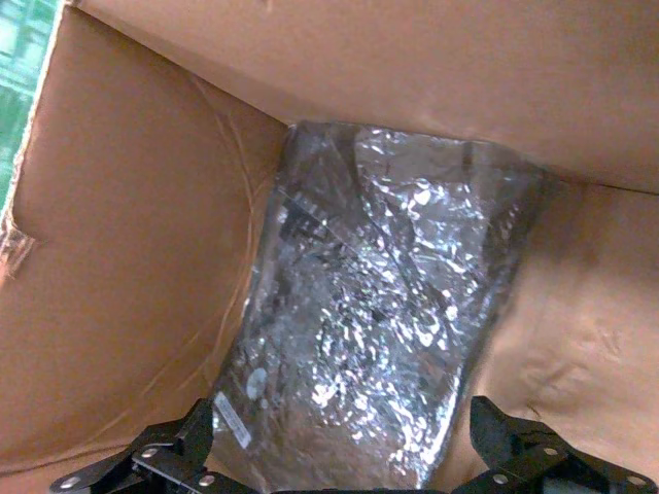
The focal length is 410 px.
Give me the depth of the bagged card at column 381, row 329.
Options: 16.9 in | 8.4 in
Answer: 8.4 in
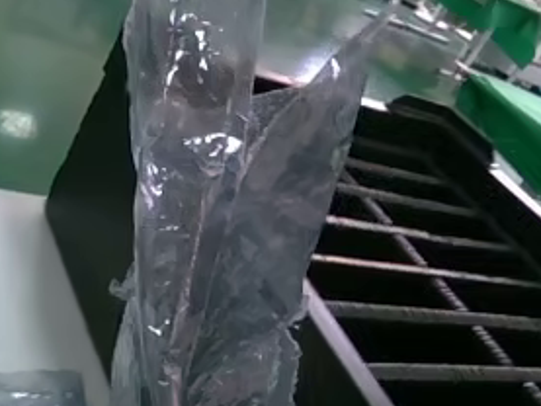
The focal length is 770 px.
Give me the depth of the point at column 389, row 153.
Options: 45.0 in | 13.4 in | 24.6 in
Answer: 24.6 in
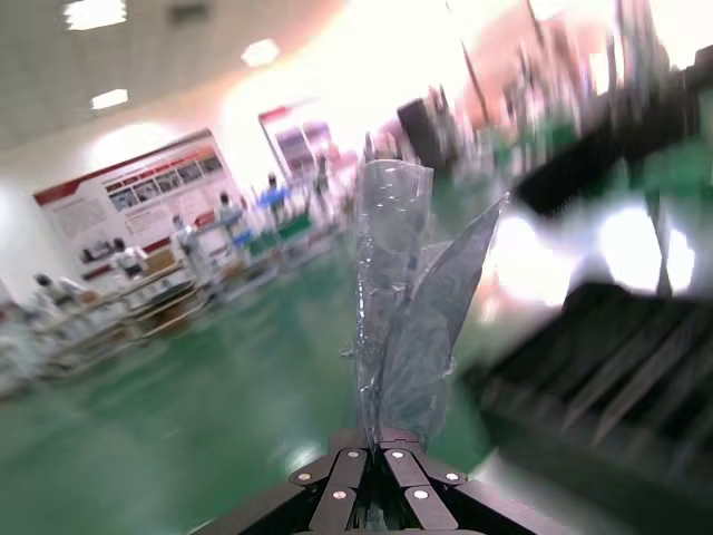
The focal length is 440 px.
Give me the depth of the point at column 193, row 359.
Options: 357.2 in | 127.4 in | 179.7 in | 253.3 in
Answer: 179.7 in
